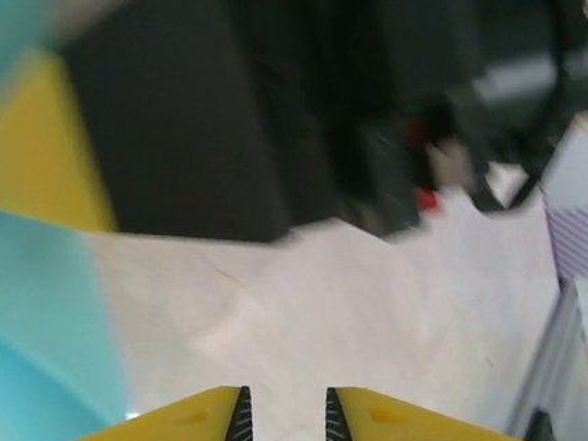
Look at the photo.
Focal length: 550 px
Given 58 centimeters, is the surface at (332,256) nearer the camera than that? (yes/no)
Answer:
Yes
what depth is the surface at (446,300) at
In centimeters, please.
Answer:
35.0 centimeters
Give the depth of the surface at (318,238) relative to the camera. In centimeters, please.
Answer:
24.4 centimeters
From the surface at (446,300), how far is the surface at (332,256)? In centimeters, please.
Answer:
13.2 centimeters
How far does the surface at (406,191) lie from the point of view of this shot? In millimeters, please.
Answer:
104 millimeters
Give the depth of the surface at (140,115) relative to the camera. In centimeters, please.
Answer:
9.8 centimeters
